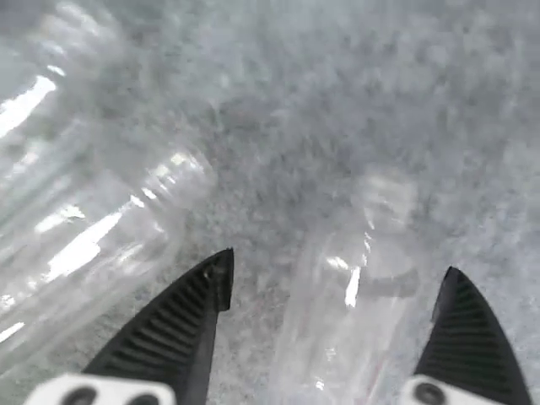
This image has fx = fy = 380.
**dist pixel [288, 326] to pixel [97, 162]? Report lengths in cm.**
Roughly 10.0cm.

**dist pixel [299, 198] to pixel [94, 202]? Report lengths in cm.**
Roughly 7.5cm.

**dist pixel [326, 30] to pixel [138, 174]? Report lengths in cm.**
Roughly 8.0cm.

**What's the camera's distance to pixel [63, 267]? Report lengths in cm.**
Roughly 14.7cm.

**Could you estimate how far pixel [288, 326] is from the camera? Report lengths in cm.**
Roughly 16.4cm.

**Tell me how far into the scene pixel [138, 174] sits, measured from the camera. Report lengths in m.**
Roughly 0.135m.

